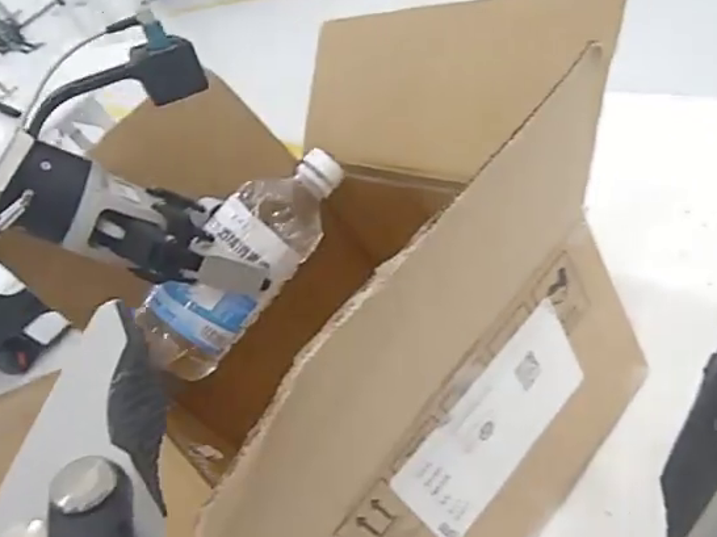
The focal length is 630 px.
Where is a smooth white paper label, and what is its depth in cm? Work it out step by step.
Position in the image: (510, 406)
Opposite edges: (418, 517), (568, 340)
Apparent span = sqrt((568 - 418)**2 + (517 - 340)**2) = 232 px
Actual span ~ 13.2 cm
Distance from the camera = focal length * actual span / apparent span = 630 * 13.2 / 232 = 35.8 cm
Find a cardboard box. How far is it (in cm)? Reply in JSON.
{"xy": [388, 439], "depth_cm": 28.8}
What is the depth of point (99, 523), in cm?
7.7
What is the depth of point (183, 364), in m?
0.403
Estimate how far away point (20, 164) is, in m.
0.344
